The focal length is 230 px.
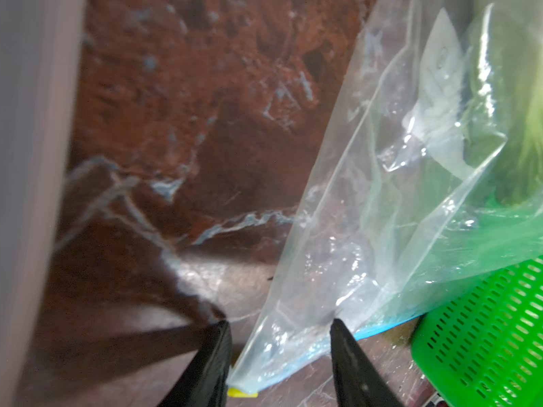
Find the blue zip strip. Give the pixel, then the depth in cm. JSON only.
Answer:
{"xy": [380, 329], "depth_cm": 18.8}

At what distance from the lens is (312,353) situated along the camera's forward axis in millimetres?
130

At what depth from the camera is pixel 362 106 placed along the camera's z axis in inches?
3.57

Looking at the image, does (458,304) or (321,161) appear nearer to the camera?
(321,161)

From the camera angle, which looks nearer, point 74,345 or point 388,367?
point 74,345

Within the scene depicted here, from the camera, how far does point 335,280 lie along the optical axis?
0.411ft

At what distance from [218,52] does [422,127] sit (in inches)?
3.44

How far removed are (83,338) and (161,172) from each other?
0.051 m

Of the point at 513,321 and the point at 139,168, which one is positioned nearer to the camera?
the point at 139,168

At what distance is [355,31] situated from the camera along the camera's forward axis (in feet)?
0.258

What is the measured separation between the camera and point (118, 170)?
0.059 m

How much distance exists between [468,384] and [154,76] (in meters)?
0.312

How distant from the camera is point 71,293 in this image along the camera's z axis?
0.207ft

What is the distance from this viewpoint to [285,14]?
0.065 meters

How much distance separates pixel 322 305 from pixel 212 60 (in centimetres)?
11.7

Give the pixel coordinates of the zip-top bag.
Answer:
(363, 229)

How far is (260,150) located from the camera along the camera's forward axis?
0.077 m

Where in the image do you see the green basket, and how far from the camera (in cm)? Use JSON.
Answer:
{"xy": [521, 317], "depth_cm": 18.0}

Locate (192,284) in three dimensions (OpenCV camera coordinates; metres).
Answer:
(-0.027, 0.027, 0.081)

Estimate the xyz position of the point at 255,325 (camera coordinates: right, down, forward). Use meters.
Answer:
(-0.007, 0.051, 0.103)
